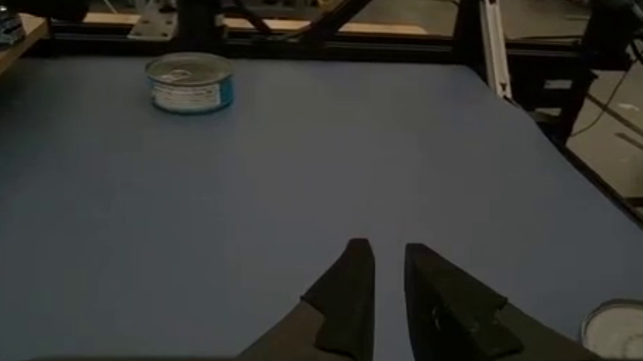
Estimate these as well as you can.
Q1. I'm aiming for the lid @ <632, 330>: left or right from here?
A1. Right

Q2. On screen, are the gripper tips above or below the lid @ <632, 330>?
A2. Above

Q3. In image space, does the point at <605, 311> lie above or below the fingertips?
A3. Below

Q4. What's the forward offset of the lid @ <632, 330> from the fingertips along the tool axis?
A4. 10.4 cm

